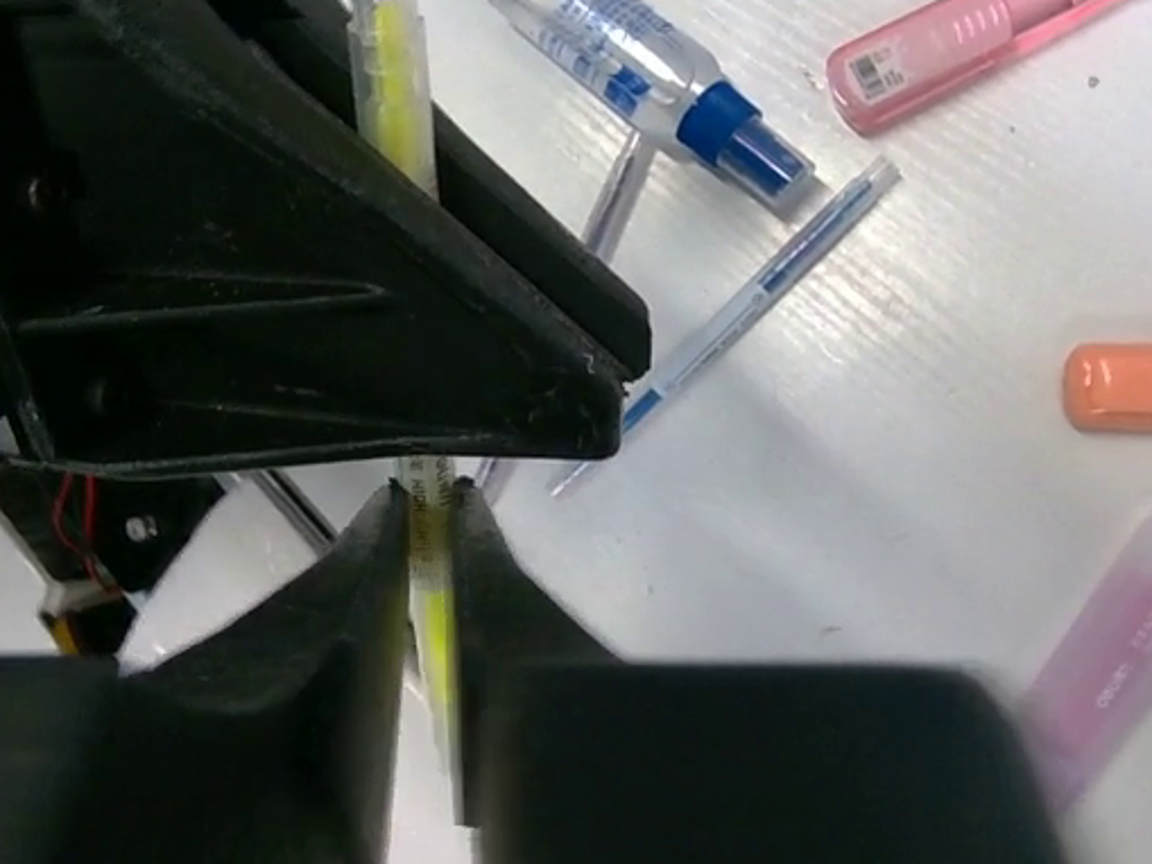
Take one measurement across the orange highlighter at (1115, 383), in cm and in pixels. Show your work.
True size ≈ 2.3 cm
Opposite edges: (1115, 344), (1115, 430)
Apparent size = 430 − 344 = 86 px
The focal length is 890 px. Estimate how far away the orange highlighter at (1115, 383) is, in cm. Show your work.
Depth = focal length × true size ÷ apparent size = 890 × 2.3 ÷ 86 = 23.8 cm
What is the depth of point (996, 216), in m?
0.261
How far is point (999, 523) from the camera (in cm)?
26.0
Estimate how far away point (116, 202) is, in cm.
11.5
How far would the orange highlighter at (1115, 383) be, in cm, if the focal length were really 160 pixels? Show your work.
Depth = focal length × true size ÷ apparent size = 160 × 2.3 ÷ 86 = 4.3 cm
